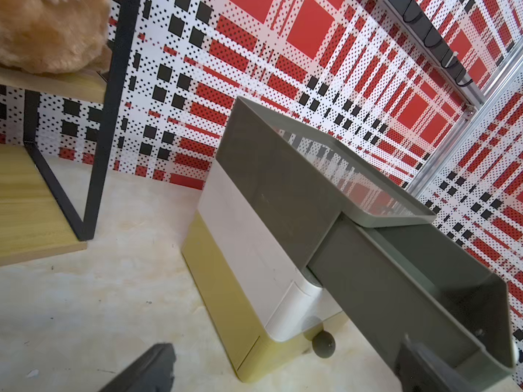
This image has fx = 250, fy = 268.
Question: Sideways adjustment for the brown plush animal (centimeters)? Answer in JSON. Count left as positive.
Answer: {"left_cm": 14.1}

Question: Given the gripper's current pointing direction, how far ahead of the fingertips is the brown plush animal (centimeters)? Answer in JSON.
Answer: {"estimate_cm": 10.6}

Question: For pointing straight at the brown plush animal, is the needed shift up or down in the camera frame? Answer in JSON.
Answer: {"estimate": "up"}

